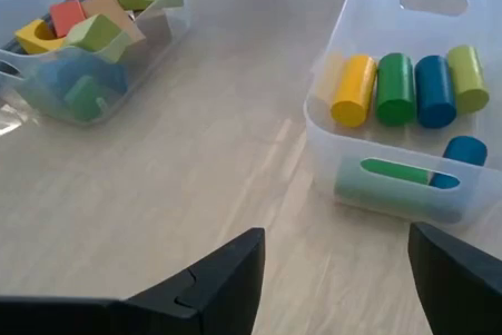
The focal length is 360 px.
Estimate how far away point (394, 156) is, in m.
0.201
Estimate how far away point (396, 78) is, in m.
0.295
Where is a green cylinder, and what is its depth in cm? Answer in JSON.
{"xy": [395, 108], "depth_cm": 28.8}
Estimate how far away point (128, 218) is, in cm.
26.4
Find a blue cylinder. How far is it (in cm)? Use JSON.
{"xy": [433, 76], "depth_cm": 29.7}
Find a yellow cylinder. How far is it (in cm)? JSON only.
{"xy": [353, 94], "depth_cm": 28.8}
